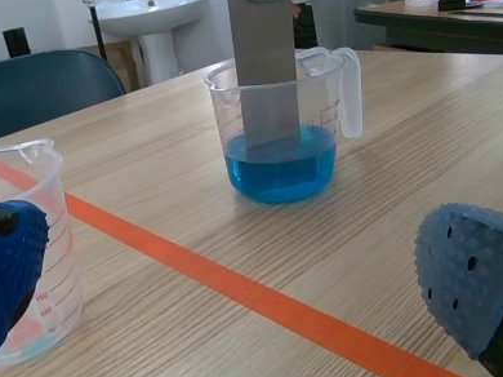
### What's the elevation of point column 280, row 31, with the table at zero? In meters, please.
0.11m

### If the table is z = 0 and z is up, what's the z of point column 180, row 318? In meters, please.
0.00m

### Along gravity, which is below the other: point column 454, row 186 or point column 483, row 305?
point column 454, row 186

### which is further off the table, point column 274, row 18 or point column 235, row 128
point column 274, row 18

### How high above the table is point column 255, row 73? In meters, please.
0.08m

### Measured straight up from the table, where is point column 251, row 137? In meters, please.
0.05m

